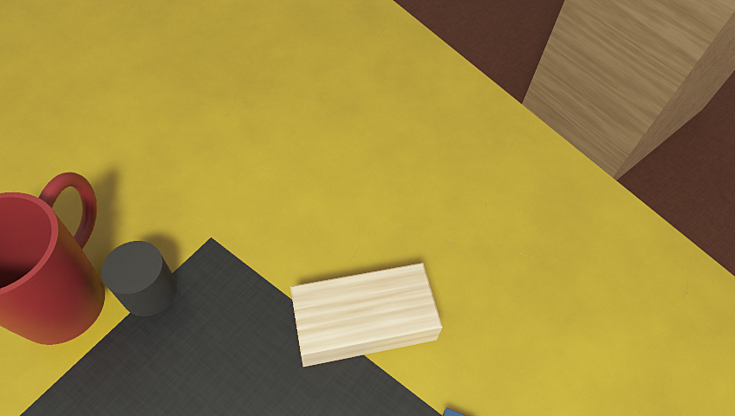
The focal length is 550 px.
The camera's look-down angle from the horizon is 58°.
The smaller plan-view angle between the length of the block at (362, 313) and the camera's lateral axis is 12°.
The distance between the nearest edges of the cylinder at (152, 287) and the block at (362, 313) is 9 centimeters.
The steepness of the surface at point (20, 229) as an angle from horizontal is 88°.
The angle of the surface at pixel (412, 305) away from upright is 90°.
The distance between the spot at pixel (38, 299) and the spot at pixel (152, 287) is 7 centimeters.
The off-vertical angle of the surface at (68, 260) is 1°.
